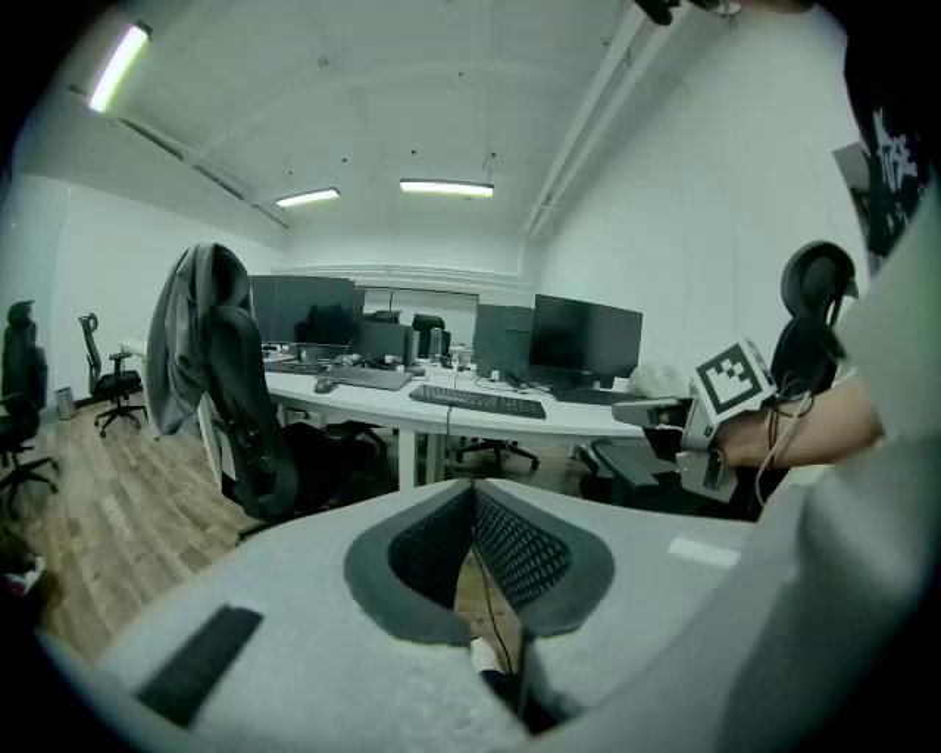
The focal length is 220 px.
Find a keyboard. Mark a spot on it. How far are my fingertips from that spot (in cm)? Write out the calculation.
Where the fingertips would meet: pixel (486, 473), depth ≈ 11.0 cm
Keyboard: pixel (478, 400), depth ≈ 70.8 cm
Forward = object depth − fingertip depth = 70.8 − 11.0 = 59.8 cm
Right of the fingertips ≈ 1.7 cm
Down from the fingertips ≈ 4.1 cm
Total distance = √(forward² + right² + down²) = √(59.8² + 1.7² + 4.1²) = 60.0 cm
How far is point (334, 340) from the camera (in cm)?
102.2
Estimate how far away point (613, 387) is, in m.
1.199
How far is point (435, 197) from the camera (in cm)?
305.0
